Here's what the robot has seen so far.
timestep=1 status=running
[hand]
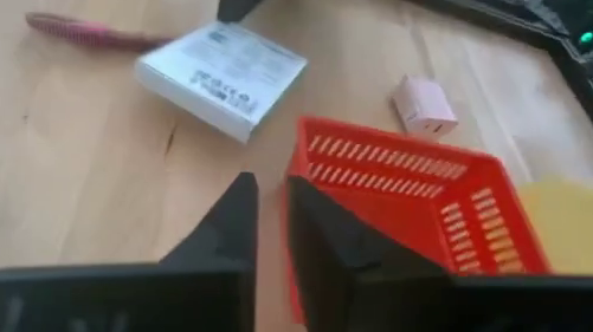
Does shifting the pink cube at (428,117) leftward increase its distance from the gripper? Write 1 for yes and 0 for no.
0
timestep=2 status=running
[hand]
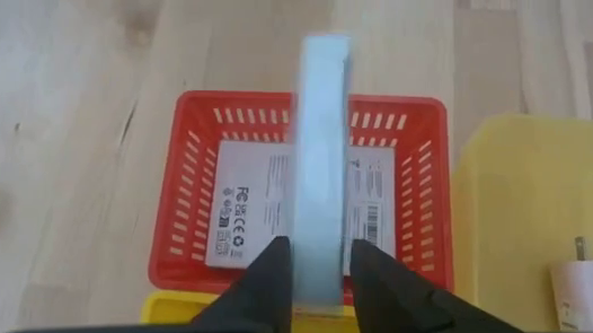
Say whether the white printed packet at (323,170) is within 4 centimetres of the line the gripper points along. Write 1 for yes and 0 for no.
1
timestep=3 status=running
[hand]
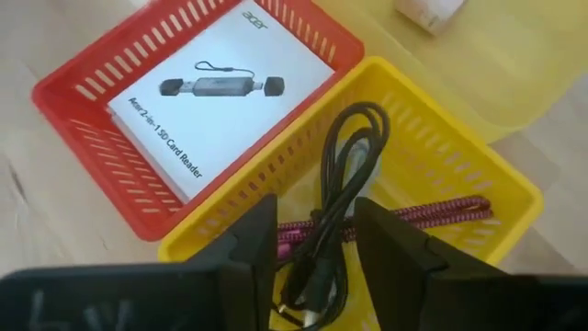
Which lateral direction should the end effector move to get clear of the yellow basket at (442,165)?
left
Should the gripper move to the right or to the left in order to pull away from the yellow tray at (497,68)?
left
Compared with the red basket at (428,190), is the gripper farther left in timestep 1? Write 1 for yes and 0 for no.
1
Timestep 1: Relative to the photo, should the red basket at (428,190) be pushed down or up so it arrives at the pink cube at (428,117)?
up
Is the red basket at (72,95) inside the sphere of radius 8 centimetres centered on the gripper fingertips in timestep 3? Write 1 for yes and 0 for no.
0
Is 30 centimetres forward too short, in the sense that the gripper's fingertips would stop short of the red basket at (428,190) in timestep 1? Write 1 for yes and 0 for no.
0
